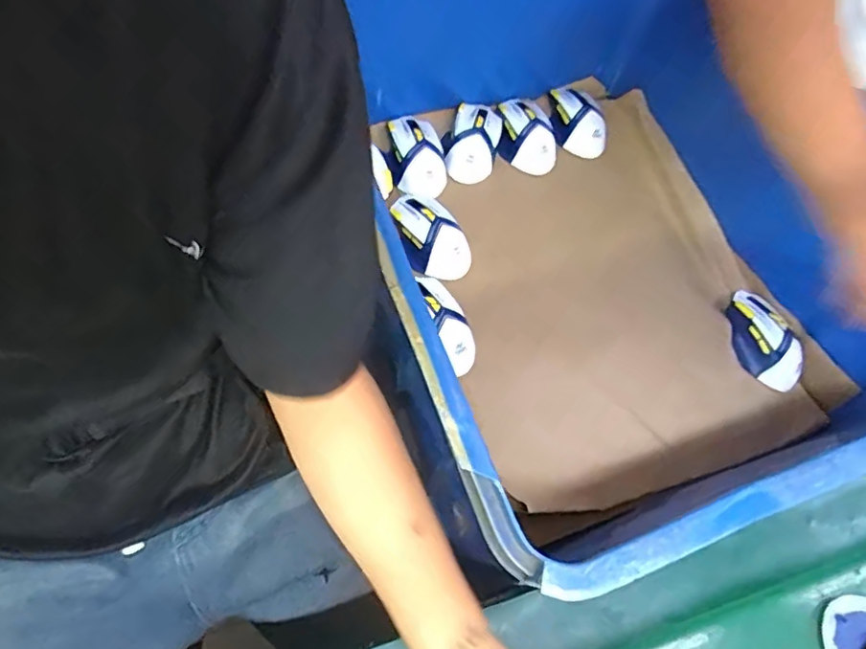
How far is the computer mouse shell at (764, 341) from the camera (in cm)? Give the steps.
Opposite edges: (731, 295), (795, 385)
True size ≈ 12.8 cm
Size in pixels = sqrt((795 - 731)^2 + (385 - 295)^2) = 110 px
Focal length ≈ 560 px
Distance = focal length * true size / size in pixels = 560 * 12.8 / 110 = 65.2 cm
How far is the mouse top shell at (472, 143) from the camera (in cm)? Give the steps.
Opposite edges: (481, 104), (460, 183)
True size ≈ 10.8 cm
Size in pixels = sqrt((481 - 460)^2 + (183 - 104)^2) = 82 px
Distance = focal length * true size / size in pixels = 560 * 10.8 / 82 = 73.8 cm
